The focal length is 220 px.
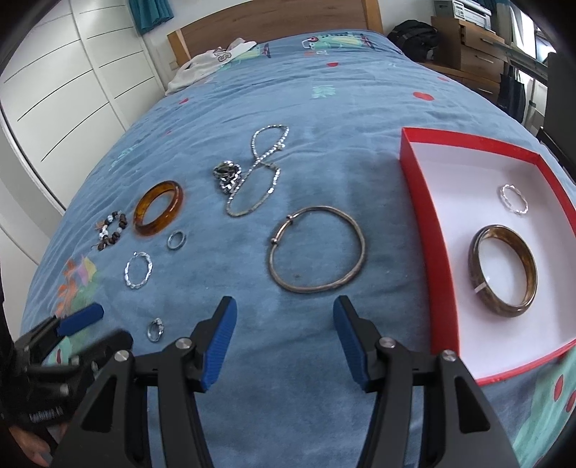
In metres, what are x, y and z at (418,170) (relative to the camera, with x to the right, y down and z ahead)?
(0.098, -0.053, 0.134)

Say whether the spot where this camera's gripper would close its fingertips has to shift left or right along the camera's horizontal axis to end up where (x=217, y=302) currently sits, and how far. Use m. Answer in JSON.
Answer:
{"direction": "left", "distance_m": 0.048}

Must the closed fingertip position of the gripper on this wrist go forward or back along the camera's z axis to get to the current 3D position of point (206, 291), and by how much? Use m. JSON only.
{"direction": "forward", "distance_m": 0.028}

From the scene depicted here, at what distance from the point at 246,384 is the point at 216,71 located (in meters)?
1.353

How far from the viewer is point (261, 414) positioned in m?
0.099

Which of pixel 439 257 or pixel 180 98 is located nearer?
pixel 439 257

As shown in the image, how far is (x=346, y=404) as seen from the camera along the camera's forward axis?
93 mm

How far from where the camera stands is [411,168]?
5.94 inches

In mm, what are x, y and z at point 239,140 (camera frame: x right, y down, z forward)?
(-60, -137, 271)

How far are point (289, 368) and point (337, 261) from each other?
0.074 metres

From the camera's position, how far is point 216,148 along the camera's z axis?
0.272 metres

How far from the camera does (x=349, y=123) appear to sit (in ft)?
0.807

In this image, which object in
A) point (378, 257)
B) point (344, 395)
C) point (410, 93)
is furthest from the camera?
point (410, 93)

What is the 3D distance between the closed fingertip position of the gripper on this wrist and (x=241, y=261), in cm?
5.3

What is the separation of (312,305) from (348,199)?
0.089 meters

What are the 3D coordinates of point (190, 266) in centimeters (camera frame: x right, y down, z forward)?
(-7.9, 2.0, 17.5)

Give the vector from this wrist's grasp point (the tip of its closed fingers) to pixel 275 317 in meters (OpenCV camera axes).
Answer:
(-0.006, 0.010, 0.003)

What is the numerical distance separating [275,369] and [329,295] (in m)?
0.056

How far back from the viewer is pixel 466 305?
0.342ft

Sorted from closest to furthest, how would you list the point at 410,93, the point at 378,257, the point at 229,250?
the point at 378,257, the point at 229,250, the point at 410,93

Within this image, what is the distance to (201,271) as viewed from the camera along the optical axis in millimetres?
169

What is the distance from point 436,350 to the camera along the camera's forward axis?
9.0 centimetres

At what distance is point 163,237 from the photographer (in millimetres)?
206

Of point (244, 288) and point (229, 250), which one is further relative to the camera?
point (229, 250)

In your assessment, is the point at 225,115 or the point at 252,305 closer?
the point at 252,305

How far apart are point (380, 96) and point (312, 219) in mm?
311

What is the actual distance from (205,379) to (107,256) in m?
0.254
